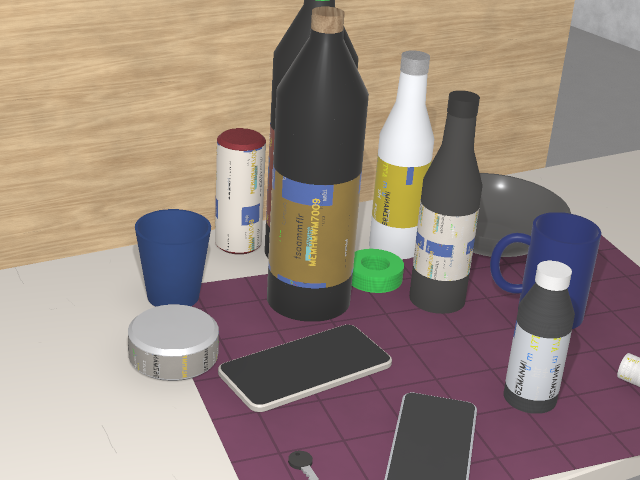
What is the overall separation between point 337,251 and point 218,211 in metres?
0.185

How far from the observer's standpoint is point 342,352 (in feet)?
3.526

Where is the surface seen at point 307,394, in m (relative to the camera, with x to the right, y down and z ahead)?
(-0.011, 0.142, 1.020)

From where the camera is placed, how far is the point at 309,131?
3.391ft

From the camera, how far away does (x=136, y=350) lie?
1025mm

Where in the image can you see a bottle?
(540, 341)

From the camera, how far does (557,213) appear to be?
1.156 m

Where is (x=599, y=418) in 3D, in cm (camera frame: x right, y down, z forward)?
(25.7, 16.4, 102.2)

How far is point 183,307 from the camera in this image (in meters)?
1.077

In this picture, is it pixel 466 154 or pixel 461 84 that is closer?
pixel 466 154

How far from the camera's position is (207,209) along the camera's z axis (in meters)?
1.569

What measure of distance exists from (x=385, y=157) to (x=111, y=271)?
32.0cm

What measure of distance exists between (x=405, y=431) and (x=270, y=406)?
123 mm

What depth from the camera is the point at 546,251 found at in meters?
1.113

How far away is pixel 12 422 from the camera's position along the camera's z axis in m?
0.965

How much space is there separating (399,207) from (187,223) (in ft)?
0.778

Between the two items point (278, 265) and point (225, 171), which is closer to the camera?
point (278, 265)

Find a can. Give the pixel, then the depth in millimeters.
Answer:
(173, 342), 1024 millimeters

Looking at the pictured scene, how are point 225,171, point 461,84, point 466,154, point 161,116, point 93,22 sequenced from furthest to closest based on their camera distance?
point 461,84
point 161,116
point 93,22
point 225,171
point 466,154
